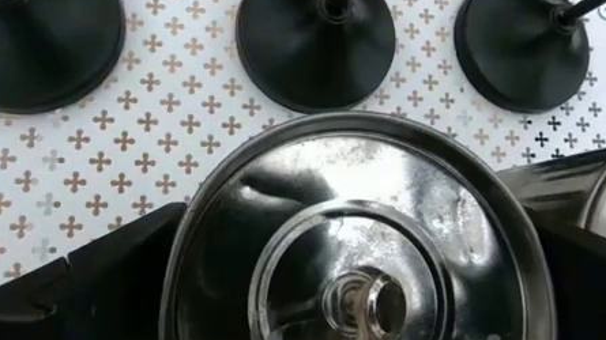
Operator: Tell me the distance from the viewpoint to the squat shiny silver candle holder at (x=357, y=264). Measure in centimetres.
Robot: 7.9 centimetres
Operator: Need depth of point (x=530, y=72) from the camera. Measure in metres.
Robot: 0.192 metres
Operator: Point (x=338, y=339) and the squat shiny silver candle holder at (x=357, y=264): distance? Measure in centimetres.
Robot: 1.3 centimetres
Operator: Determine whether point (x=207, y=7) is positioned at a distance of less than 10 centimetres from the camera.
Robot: no
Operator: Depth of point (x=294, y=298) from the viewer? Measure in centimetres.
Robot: 7.8 centimetres
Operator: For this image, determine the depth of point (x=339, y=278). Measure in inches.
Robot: 3.1 inches
